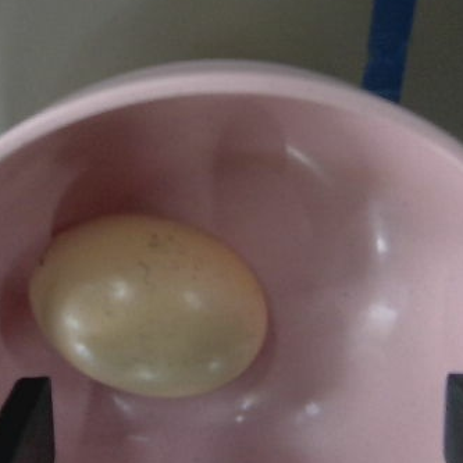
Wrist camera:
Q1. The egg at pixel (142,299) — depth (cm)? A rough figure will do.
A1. 15

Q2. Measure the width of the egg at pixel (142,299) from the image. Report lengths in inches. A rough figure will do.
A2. 2

